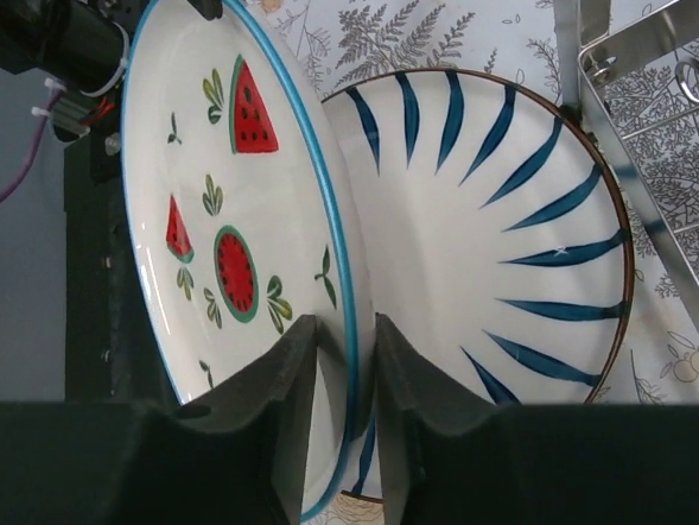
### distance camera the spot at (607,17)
About 13.8cm.

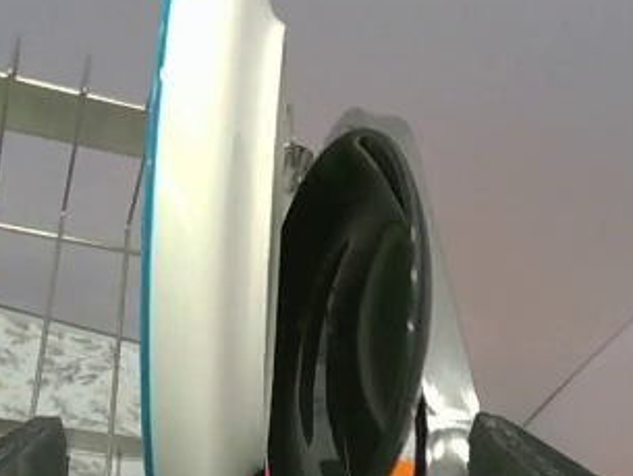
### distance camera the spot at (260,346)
About 20.0cm.

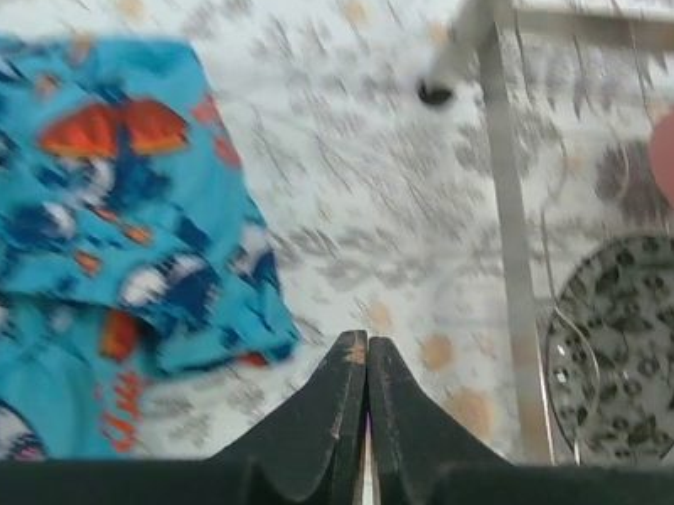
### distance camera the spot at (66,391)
About 31.0cm.

